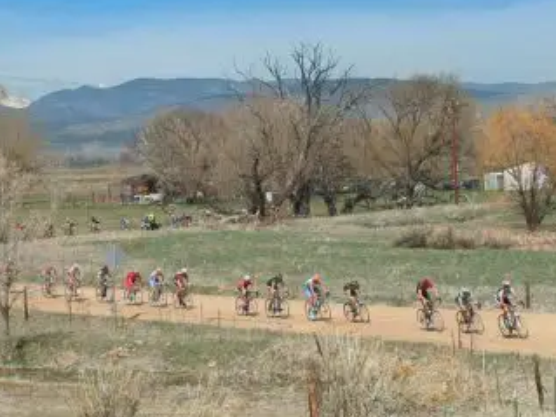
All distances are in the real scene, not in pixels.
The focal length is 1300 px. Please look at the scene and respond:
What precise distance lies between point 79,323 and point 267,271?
14.8 m

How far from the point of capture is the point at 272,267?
51462 mm

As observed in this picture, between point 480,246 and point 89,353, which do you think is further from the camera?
point 480,246

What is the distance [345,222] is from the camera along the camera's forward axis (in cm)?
7778

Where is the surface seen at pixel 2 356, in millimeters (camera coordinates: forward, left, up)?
(32464, 6810, -3674)

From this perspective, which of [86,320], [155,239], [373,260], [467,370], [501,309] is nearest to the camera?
[467,370]

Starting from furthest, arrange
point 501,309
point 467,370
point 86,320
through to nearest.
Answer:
point 86,320 → point 501,309 → point 467,370

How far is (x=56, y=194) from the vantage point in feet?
157

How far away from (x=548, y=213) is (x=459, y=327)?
146ft

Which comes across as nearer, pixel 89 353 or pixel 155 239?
pixel 89 353

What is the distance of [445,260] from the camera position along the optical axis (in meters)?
52.0

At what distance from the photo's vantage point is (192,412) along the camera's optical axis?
50.0 ft

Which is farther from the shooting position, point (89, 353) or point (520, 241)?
point (520, 241)

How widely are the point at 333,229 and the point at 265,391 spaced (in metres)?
45.7

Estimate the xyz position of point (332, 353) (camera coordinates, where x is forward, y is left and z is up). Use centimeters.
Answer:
(1473, -61, -165)

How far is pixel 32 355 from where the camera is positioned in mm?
32618

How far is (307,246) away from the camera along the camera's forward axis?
60.3 meters

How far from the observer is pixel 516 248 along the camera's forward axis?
195 ft

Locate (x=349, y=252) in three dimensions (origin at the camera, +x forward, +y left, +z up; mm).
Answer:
(56446, -3112, -1896)

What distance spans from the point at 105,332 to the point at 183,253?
24000 millimetres

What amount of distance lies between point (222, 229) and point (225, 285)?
27.5 m

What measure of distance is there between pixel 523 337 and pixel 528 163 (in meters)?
47.5

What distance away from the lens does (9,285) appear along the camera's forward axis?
34561mm
